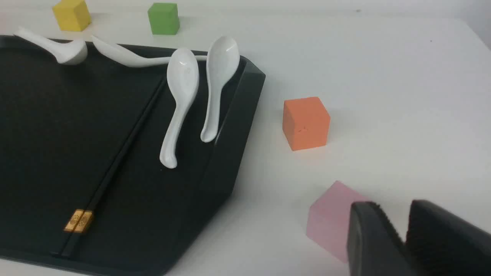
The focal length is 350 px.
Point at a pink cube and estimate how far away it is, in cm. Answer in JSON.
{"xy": [329, 222], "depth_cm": 23.4}
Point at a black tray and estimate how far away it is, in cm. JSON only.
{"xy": [45, 127], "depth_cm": 35.2}
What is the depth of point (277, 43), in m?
0.482
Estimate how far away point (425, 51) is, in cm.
45.0
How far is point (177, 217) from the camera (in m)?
0.270
